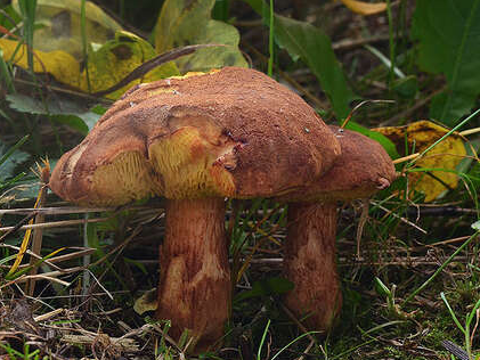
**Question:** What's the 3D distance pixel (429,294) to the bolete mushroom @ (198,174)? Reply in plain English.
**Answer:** About 0.099 meters, straight-line.

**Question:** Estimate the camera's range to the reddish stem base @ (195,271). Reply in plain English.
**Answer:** The reddish stem base @ (195,271) sits about 0.239 meters away.

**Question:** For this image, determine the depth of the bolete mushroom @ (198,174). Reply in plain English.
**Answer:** The depth is 0.214 meters.

